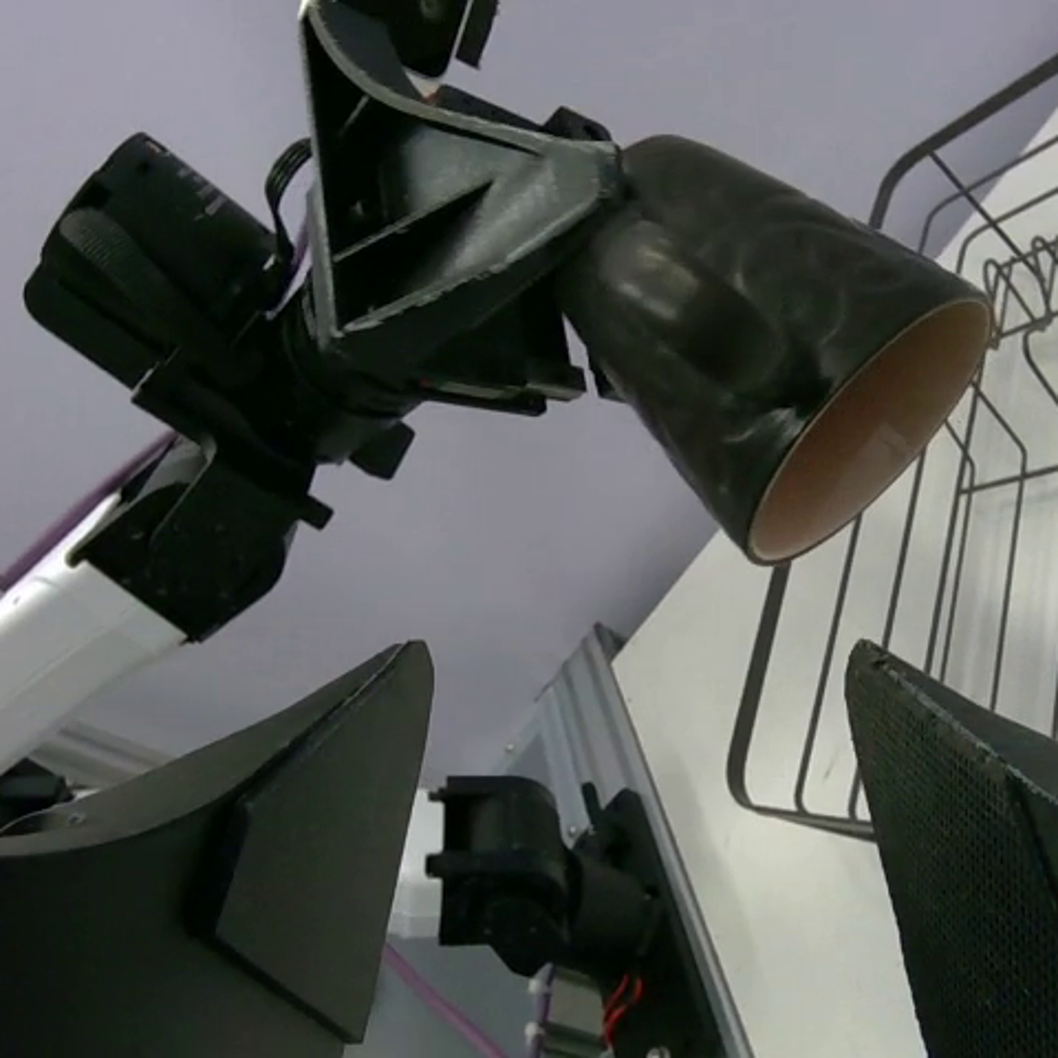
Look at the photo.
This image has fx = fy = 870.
Hit the dark mug from its right side, as seen in the image: would it move toward the picture's middle?

Yes

Which way should the dark mug be pushed to move it toward the nearest side edge of the photo, right or left?

Right

